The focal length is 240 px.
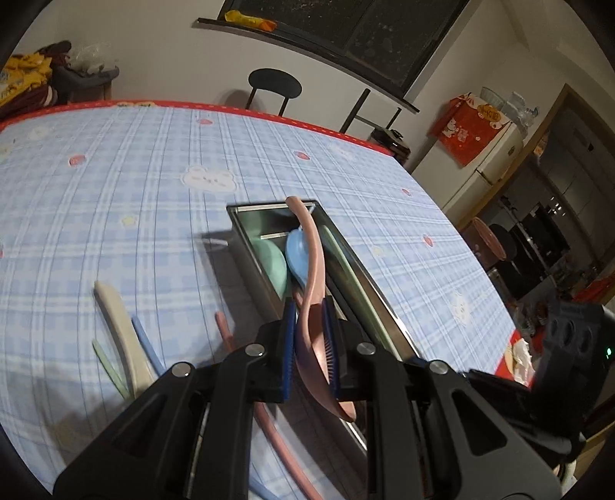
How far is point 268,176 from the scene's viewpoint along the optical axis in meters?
0.304

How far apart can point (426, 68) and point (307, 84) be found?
3.265ft

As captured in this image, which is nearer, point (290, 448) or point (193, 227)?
point (290, 448)

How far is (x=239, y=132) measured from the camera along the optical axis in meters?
0.355

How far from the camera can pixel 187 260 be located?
0.177 metres

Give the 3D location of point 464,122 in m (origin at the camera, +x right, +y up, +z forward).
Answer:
(1.194, 0.950, 1.326)

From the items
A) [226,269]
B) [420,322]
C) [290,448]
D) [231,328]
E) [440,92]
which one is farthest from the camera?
[440,92]

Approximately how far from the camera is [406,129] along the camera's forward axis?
61.94 inches

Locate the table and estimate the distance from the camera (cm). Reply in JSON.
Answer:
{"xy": [134, 184], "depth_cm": 19.5}

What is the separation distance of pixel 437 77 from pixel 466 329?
1809 millimetres

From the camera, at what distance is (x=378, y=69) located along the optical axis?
1.222 metres

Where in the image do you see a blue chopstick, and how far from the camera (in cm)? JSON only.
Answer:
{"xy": [146, 346], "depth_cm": 12.0}

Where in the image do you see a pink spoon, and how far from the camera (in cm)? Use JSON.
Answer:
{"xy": [312, 277], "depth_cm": 12.4}

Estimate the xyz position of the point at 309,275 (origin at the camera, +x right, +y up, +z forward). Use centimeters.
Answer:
(0.1, -1.5, 12.6)

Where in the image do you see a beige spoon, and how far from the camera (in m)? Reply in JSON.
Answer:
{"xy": [115, 319], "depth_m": 0.107}

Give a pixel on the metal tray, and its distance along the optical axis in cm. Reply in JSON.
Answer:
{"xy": [388, 319], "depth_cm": 18.3}

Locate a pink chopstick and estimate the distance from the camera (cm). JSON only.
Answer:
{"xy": [225, 330], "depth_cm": 15.5}

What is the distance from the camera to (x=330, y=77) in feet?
3.520

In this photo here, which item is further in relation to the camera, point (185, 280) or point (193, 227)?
point (193, 227)

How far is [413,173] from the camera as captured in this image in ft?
5.936

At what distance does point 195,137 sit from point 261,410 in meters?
0.343

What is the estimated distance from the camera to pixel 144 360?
0.108 metres

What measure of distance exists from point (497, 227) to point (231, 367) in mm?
1443
